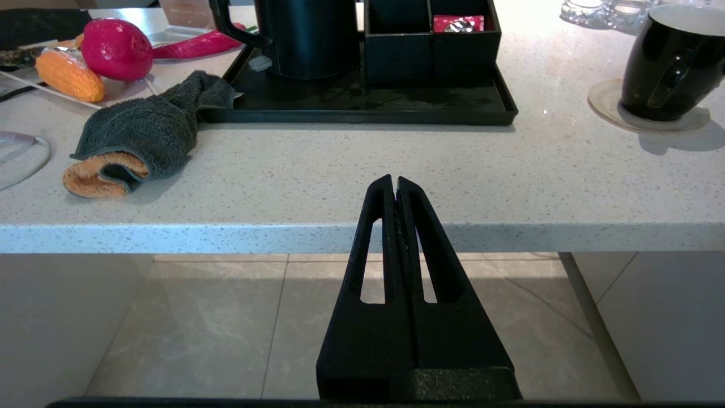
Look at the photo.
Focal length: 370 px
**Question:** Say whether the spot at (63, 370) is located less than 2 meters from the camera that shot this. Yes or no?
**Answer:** Yes

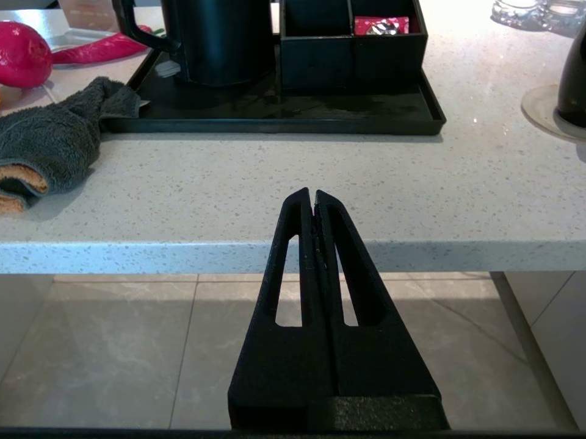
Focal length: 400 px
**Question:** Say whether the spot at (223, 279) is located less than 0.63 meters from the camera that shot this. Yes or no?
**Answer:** No

